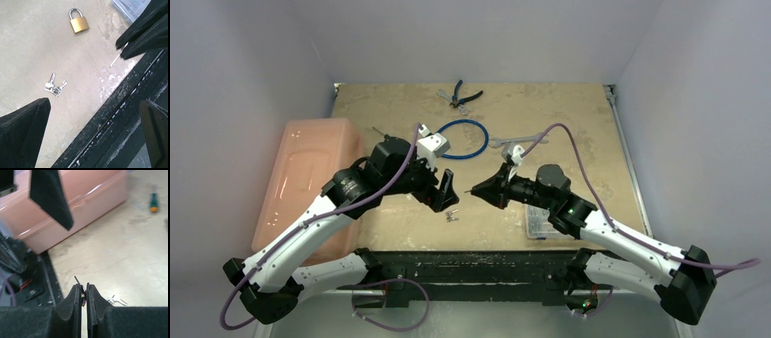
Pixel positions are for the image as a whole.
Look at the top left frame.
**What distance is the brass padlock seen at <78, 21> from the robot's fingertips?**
29.2 centimetres.

